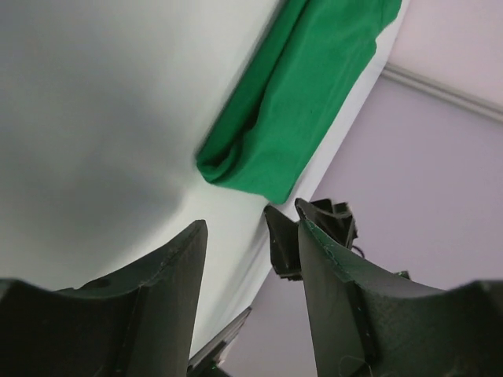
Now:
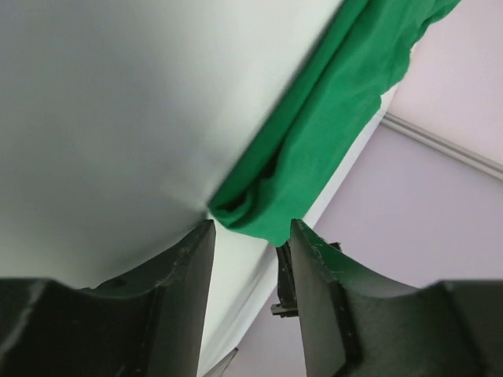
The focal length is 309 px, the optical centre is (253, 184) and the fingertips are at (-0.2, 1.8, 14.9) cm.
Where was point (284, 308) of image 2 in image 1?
[290, 272]
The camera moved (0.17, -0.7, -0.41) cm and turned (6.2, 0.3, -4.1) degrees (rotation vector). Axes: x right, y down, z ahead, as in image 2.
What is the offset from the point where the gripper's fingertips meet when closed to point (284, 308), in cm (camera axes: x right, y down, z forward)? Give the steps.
Same point in image 1: (290, 272)
Lens distortion: small
Corrected for the turn = (290, 272) rotated by (-6.2, -0.3, 4.1) degrees = (282, 312)
Parallax in y = 312 - 308 = 4 px, too small to triangulate
Estimated depth ~ 34.1 cm
Right of the camera = (x - centre x) * depth / focal length = (284 - 253) * 34.1 / 309 = 3.4 cm
Down from the camera = (y - centre y) * depth / focal length = (308 - 184) * 34.1 / 309 = 13.7 cm
Offset = (right, down, depth) - fingertips = (3.4, 13.7, 34.1) - (-0.2, 1.8, 14.9) = (3.6, 11.9, 19.2) cm
Between the fingers? no
